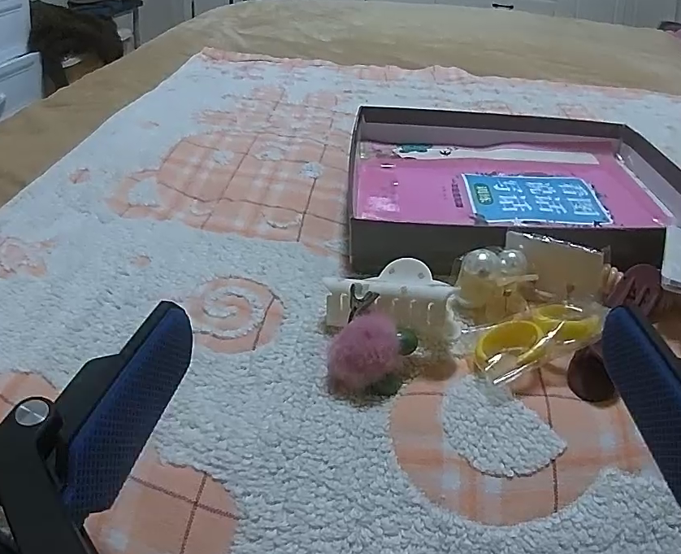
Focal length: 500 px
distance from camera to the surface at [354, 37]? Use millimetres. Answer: The camera is 1007 mm from the surface at [354, 37].
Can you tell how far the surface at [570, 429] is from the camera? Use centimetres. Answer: Roughly 21.7 cm.
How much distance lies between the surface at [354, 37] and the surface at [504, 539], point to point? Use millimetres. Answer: 1043 mm or so.
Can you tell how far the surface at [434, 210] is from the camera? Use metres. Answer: About 0.394 m from the camera.
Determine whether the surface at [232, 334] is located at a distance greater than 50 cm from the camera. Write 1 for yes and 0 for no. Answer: 0
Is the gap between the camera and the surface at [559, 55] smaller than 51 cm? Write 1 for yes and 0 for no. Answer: 0
